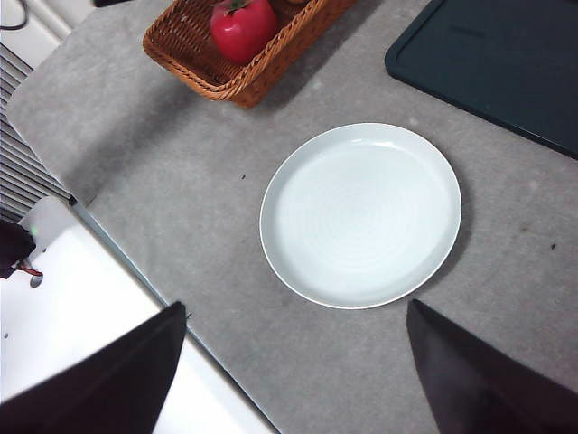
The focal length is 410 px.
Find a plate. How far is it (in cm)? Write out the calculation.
Location: (361, 214)
Endpoints: (259, 216), (461, 216)
Span in pixels = 461 - 259 = 202 px
Actual span ≈ 18.4 cm
Depth = focal length × actual span / span in pixels = 410 × 18.4 / 202 = 37.3 cm
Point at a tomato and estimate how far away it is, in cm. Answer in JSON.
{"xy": [242, 27], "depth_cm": 44.8}
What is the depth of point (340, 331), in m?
0.350
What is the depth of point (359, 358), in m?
0.336
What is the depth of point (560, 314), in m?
0.302
